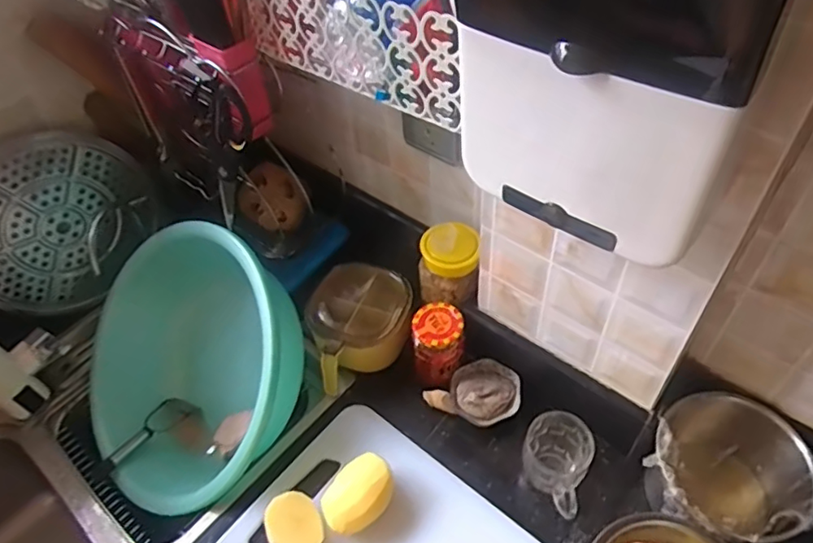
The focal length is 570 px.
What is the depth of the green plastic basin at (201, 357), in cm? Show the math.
Edges: (189, 221), (189, 514)
Actual size ≈ 42.5 cm
Size in pixels = 514 - 221 = 293 px
Depth = focal length · actual size / size in pixels = 570 · 42.5 / 293 = 82.7 cm
